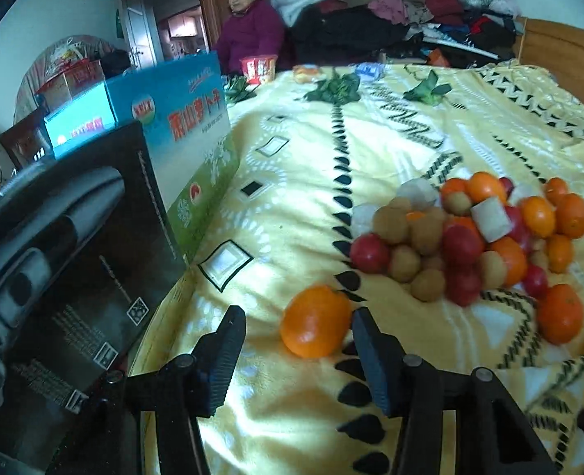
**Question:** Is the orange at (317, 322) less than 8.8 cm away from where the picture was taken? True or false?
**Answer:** false

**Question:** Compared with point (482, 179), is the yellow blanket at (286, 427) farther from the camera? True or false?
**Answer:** false

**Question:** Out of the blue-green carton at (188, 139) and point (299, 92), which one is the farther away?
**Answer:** point (299, 92)

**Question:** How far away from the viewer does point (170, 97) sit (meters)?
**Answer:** about 0.150 m

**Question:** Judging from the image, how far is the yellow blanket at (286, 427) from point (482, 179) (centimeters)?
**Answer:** about 22.8 cm

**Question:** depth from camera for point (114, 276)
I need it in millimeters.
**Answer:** about 91 mm

